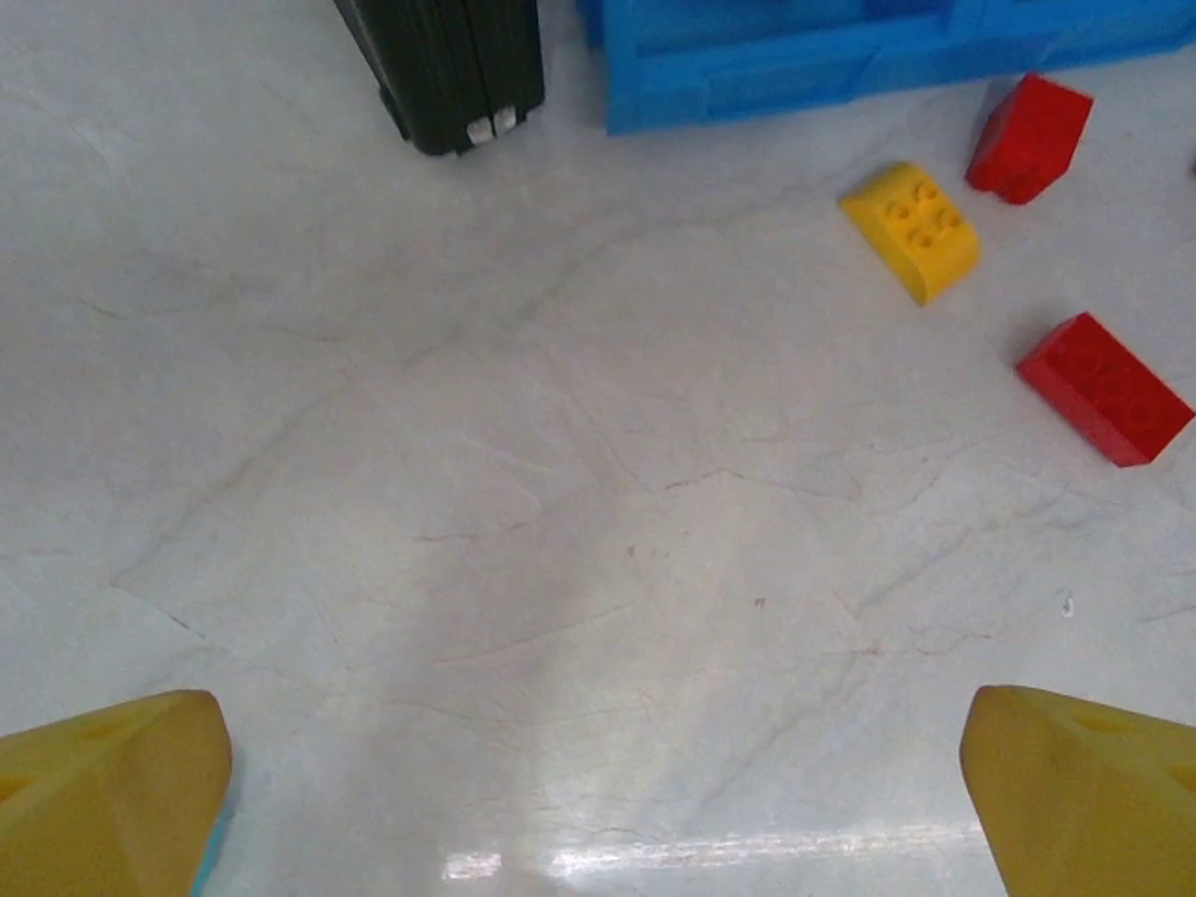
What's the physical length of the yellow brick at pixel [899, 210]?
Answer: 2.3 inches
Depth of the black case from the viewer?
Answer: 10.9 inches
Estimate the distance that separates the yellow brick at pixel [899, 210] and the black case at pixel [458, 66].
Answer: 7.8 inches
Find the depth of the yellow brick at pixel [899, 210].
Answer: 12.8 inches
